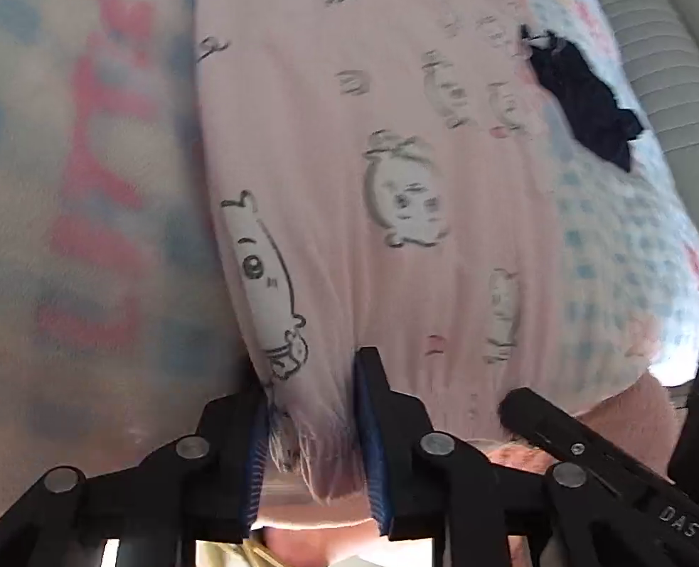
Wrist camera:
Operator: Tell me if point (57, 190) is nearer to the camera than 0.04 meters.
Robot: no
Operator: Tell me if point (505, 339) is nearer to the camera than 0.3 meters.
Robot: yes
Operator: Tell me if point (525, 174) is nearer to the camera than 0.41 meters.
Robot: yes
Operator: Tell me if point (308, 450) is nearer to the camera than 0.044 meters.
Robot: no
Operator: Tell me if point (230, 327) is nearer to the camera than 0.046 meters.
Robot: no
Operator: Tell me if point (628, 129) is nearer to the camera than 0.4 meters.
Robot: no
